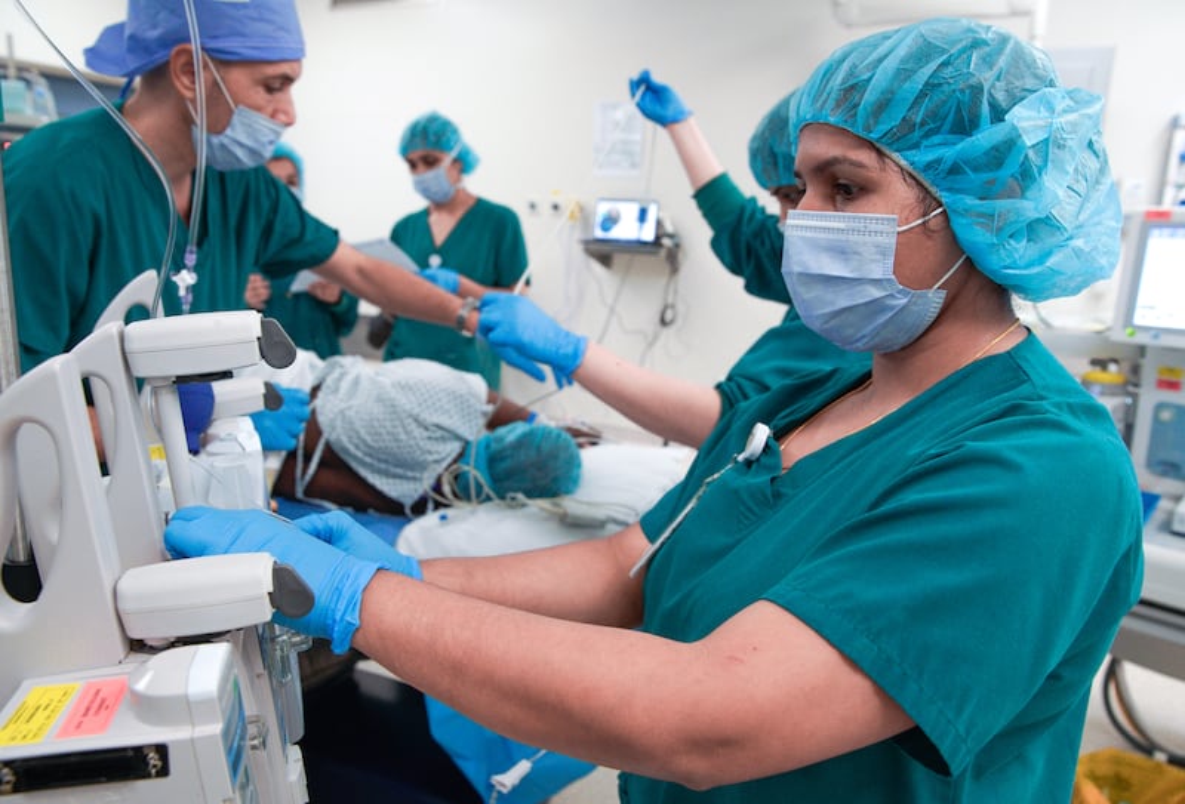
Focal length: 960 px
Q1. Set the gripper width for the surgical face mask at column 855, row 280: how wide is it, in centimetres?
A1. Somewhere near 16.2 cm.

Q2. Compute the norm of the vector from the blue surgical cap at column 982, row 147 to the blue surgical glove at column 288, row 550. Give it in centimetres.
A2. Just about 66.8 cm.

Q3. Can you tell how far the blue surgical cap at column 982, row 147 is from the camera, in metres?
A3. Close to 0.815 m.

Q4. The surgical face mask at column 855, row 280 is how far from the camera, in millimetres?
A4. About 886 mm from the camera.

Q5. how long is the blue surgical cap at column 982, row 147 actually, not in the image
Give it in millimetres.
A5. About 294 mm, I think.

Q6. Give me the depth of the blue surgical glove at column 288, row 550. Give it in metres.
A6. 0.766 m or so.

